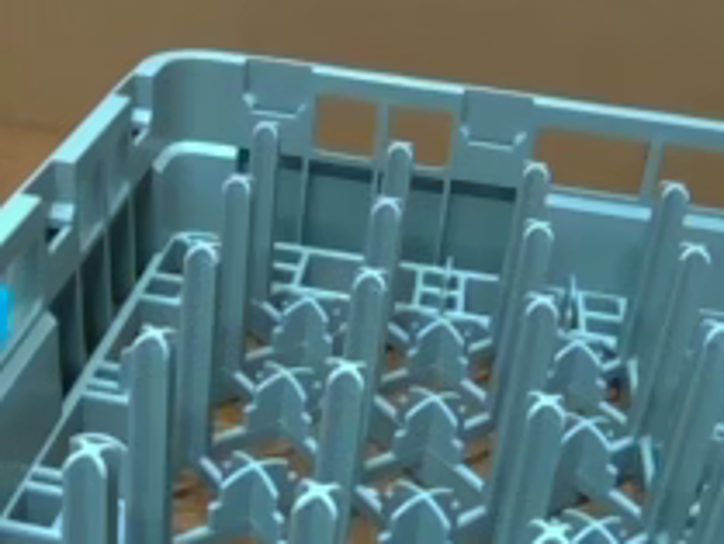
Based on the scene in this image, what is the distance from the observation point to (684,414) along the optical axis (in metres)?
0.346

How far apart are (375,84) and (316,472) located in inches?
6.99

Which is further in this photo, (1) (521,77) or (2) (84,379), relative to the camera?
(1) (521,77)

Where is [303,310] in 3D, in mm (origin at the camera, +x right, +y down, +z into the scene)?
(-23, 14, 435)

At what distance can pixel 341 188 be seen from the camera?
505 mm

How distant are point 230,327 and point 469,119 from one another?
14.2 centimetres

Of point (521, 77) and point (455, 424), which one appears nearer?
point (455, 424)

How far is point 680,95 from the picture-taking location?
56.9 cm

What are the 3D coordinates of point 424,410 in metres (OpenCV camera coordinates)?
(0.021, 0.047, 0.385)

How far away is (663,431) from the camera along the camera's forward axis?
1.328 feet

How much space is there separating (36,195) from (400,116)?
0.670 ft

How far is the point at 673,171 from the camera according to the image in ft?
1.645

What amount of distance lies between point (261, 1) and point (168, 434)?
0.338m

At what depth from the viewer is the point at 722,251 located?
478 millimetres

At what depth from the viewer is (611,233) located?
0.479m

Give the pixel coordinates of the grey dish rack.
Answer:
(611,504)

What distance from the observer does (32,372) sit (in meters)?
0.349
